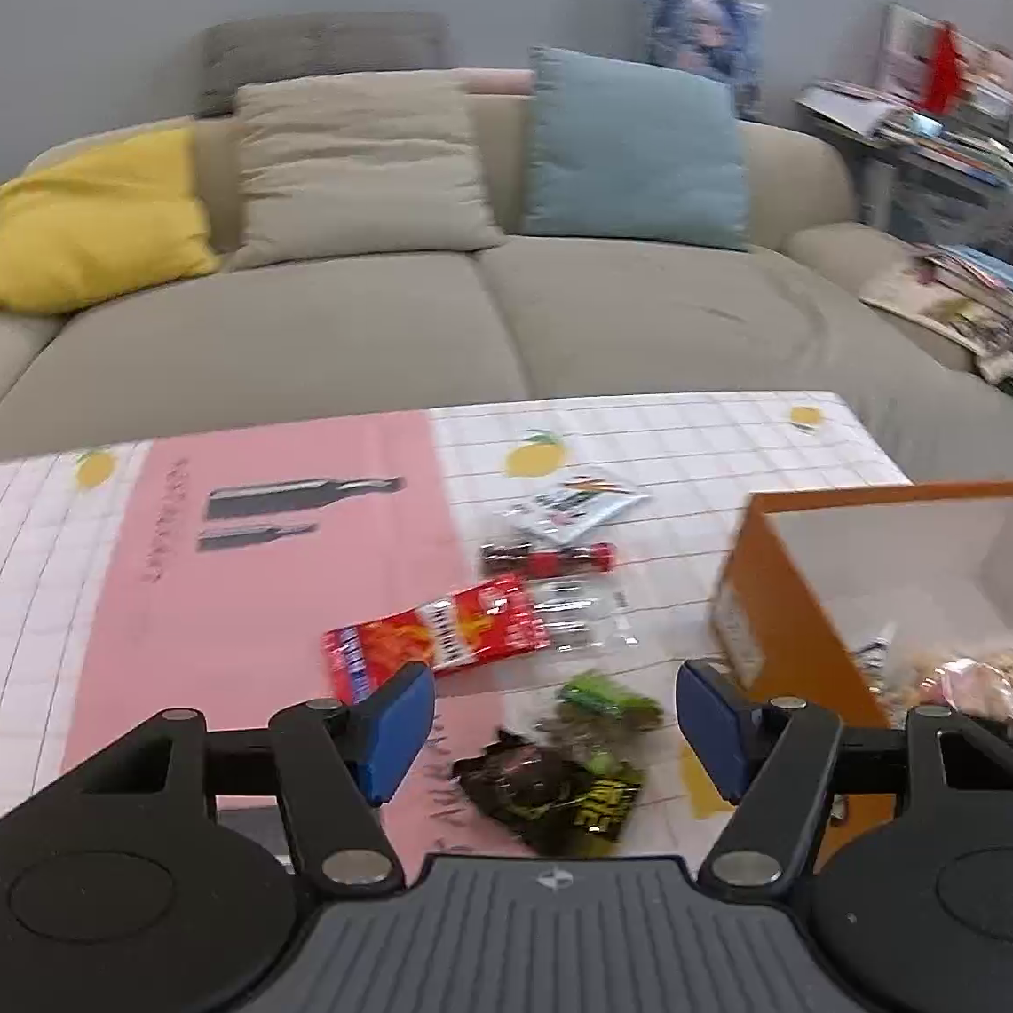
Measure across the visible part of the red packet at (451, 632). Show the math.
True size ≈ 13.6 cm
Opposite edges: (330, 668), (532, 609)
Apparent size = √((532 − 330)² + (668 − 609)²) = 210 px
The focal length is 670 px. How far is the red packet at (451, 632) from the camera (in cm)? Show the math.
Distance from the camera = focal length × true size ÷ apparent size = 670 × 13.6 ÷ 210 = 43.4 cm
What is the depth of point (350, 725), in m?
0.097
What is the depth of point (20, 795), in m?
0.284
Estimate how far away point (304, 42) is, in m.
0.993
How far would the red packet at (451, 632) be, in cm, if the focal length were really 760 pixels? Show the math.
Distance from the camera = focal length × true size ÷ apparent size = 760 × 13.6 ÷ 210 = 49.2 cm
